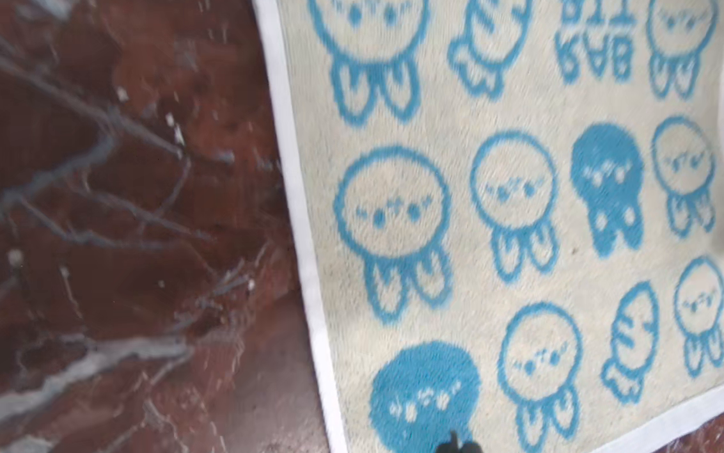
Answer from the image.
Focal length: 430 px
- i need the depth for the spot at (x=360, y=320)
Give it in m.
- Its depth is about 0.185 m.
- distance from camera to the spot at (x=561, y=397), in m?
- Close to 0.206 m.
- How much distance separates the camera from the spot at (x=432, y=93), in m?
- 0.191 m, roughly.
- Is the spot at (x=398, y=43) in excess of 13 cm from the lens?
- yes
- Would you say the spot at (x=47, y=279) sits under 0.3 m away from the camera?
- yes
